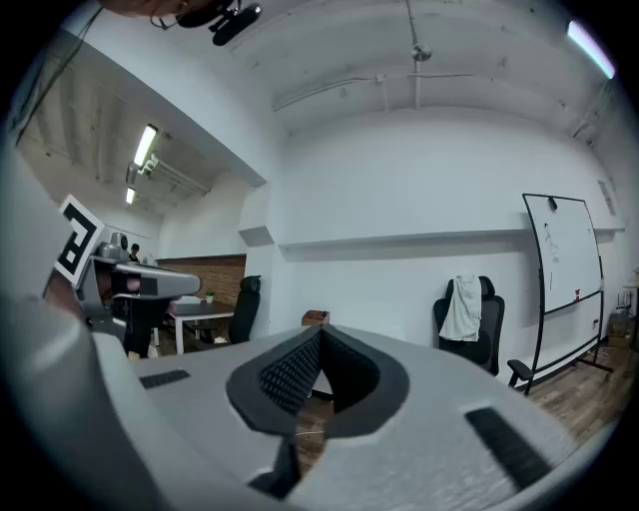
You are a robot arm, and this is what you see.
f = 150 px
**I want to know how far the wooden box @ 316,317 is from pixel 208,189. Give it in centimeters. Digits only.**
349.8

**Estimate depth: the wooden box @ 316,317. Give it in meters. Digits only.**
1.181

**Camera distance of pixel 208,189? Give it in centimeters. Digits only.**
275.4

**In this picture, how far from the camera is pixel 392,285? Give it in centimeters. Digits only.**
115.0

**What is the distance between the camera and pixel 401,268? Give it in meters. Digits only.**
1.156

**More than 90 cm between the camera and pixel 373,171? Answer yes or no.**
Yes.

